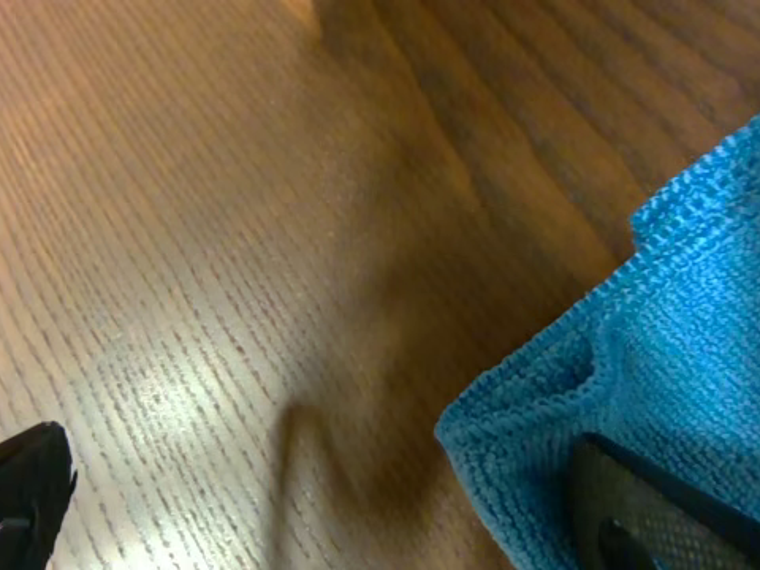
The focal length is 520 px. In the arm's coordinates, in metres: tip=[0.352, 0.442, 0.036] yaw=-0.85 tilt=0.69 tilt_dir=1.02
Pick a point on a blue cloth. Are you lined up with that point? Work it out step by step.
Blue cloth: at (676, 366)
Spot straight below the gripper: (351, 451)
Error right in the picture ≈ 0.075 m
Error up in the picture ≈ 0.020 m
Picture right, in the arm's axes = (cos(yaw), sin(yaw)) = (cos(-0.85), sin(-0.85)) = (0.660, -0.751)
Picture up, in the arm's axes = (-sin(yaw), cos(yaw)) = (0.751, 0.660)
Move = error right × picture right + error up × picture up = 0.075 × (0.660, -0.751) + 0.020 × (0.751, 0.660) = (0.065, -0.043) m
New position = tip + move = (0.352, 0.442) + (0.065, -0.043) = (0.417, 0.399) m
Length of the move = √(0.065² + (-0.043)²) = 0.078 m
Lined up (within 0.02 m)? 0.078 ≥ 0.02, so no
